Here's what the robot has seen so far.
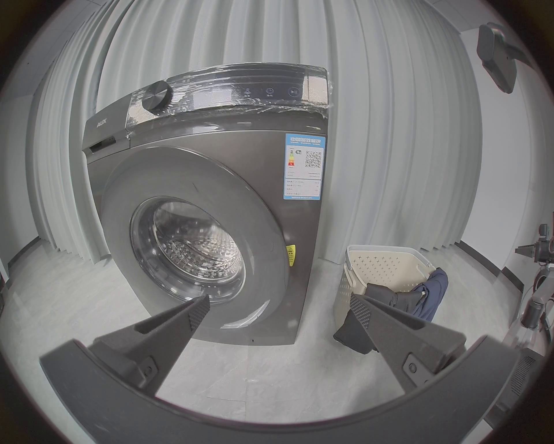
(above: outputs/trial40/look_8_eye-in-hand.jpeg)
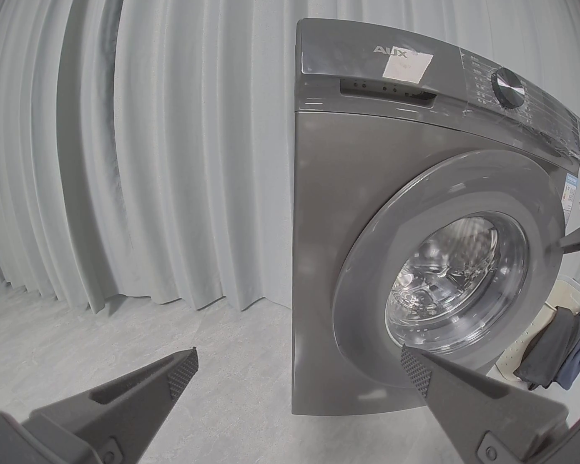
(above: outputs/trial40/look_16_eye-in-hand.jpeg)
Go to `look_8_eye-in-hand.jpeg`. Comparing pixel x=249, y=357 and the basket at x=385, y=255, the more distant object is the basket at x=385, y=255.
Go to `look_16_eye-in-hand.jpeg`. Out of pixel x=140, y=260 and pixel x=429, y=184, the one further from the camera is pixel x=140, y=260.
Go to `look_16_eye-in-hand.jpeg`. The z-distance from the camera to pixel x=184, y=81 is 66.3 centimetres.
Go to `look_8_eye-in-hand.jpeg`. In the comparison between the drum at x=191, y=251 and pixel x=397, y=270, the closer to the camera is the drum at x=191, y=251.
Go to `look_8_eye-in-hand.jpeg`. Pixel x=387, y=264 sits 58.8 centimetres from the camera.
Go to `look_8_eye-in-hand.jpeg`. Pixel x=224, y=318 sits 34.3 centimetres from the camera.
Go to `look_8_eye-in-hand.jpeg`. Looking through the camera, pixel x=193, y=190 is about 21.5 centimetres away.
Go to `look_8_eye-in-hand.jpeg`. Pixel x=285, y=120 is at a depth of 20.5 centimetres.
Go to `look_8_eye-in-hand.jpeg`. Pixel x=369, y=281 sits 63.7 centimetres from the camera.
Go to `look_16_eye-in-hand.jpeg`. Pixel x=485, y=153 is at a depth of 19.8 centimetres.
